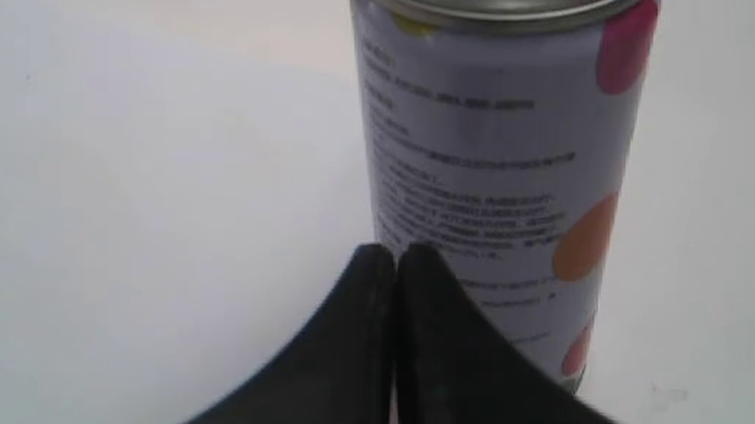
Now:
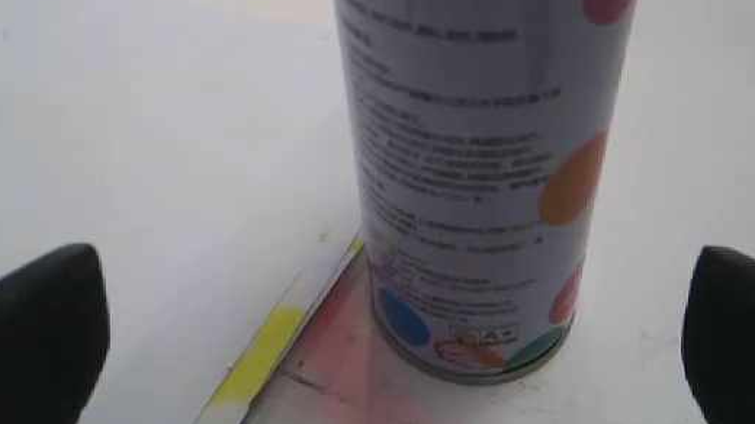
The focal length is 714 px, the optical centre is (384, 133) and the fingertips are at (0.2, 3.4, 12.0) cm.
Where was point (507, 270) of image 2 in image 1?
[521, 324]
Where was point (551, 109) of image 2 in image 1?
[564, 172]
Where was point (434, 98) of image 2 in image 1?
[453, 159]
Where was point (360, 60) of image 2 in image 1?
[382, 121]
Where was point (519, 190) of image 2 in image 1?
[533, 248]
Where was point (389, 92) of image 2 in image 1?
[409, 152]
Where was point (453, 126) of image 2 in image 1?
[470, 186]
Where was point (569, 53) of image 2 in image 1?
[583, 120]
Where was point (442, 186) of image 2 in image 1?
[458, 243]
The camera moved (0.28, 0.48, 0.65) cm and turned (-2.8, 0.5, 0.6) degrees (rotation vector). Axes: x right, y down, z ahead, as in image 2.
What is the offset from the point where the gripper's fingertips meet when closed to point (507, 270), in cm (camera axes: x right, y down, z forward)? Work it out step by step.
Match in image 1: (521, 324)
Lens distortion: small
Corrected for the turn = (521, 324) rotated by (2.8, -0.5, -0.6) degrees = (515, 285)
Parallax in y = 285 - 270 = 15 px
Pixels from centre = 285 - 133 = 152 px
Depth = (focal length * move down - pixels from centre * move ahead) / parallax = (714 * 0.48 - 152 * 0.65) / 15 = (342.72 - 98.8) / 15 = 243.92 / 15 = 16.3 cm
Right of the camera = (x - centre x) * depth / focal length = (507 - 384) * 16.3 / 714 = 2.8 cm
Down from the camera = (y - centre y) * depth / focal length = (270 - 133) * 16.3 / 714 = 3.1 cm
From the fingertips = (right, down, depth) - fingertips = (2.8, 3.1, 16.3) - (0.2, 3.4, 12.0) = (2.6, -0.3, 4.3) cm
Between the fingers? no
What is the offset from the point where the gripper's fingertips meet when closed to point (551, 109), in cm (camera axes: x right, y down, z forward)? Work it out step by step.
Match in image 1: (564, 172)
Lens distortion: small
Corrected for the turn = (564, 172) rotated by (2.8, -0.5, -0.6) degrees = (557, 135)
Parallax in y = 135 - 109 = 26 px
Pixels from centre = 135 - 133 = 2 px
Depth = (focal length * move down - pixels from centre * move ahead) / parallax = (714 * 0.48 - 2 * 0.65) / 26 = (342.72 - 1.3) / 26 = 341.42 / 26 = 13.1 cm
Right of the camera = (x - centre x) * depth / focal length = (551 - 384) * 13.1 / 714 = 3.1 cm
Down from the camera = (y - centre y) * depth / focal length = (109 - 133) * 13.1 / 714 = -0.4 cm
From the fingertips = (right, down, depth) - fingertips = (3.1, -0.4, 13.1) - (0.2, 3.4, 12.0) = (2.9, -3.8, 1.1) cm
Between the fingers? no
